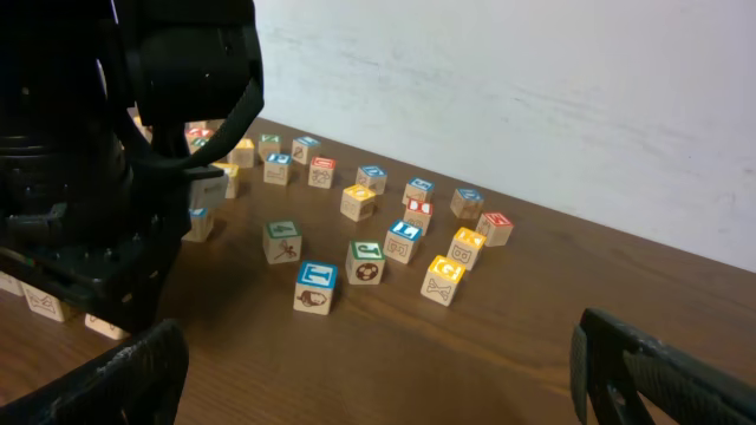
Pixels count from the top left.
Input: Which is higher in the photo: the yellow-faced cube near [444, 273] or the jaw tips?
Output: the yellow-faced cube near [444, 273]
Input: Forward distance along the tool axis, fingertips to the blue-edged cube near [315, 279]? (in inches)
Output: 7.5
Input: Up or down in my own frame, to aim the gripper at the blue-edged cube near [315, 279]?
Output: down
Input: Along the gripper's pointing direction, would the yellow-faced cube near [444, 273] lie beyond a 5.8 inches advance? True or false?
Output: true
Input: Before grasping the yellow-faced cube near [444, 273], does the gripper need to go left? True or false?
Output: false
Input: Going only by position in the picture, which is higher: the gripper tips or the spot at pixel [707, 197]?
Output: the spot at pixel [707, 197]
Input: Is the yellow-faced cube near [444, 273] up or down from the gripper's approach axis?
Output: down
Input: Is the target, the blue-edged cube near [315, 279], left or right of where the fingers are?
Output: left
